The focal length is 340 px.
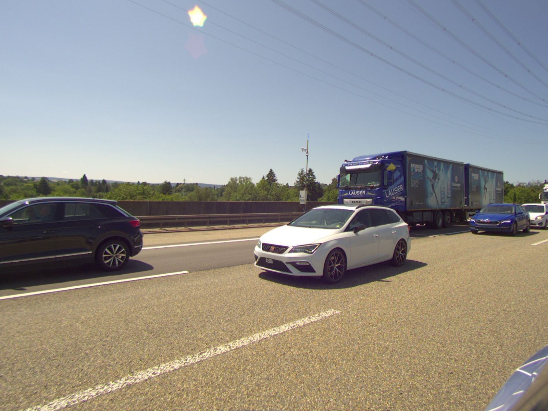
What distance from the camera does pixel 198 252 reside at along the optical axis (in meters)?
9.60

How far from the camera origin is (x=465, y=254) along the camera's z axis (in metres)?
9.96

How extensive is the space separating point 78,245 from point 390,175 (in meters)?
13.0

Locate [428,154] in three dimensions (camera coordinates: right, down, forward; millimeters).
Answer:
(8238, -2626, 18638)

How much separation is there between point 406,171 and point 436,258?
8612 mm

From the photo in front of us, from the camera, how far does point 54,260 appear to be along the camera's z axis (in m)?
6.24

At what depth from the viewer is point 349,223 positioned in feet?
26.0

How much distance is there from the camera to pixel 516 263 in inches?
344

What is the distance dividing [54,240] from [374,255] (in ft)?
21.0

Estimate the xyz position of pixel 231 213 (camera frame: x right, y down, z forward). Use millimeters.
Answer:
(-2328, 451, 18494)

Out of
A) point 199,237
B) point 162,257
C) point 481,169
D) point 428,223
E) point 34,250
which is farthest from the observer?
point 481,169

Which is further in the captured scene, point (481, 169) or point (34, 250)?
point (481, 169)

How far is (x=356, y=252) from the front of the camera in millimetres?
6820

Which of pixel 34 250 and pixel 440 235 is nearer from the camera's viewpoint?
pixel 34 250

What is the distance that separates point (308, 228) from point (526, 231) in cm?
1639

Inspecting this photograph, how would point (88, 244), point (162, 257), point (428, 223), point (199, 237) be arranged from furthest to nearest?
point (428, 223)
point (199, 237)
point (162, 257)
point (88, 244)

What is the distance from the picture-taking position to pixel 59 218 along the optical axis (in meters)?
6.40

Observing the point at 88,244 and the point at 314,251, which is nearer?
the point at 314,251

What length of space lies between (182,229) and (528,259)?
13010 mm

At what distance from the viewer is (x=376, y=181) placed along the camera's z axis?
1584cm

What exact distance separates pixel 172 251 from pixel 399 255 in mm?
6161

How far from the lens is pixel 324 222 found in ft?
27.0

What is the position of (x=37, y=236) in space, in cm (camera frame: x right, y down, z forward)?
(-438, 55, 605)
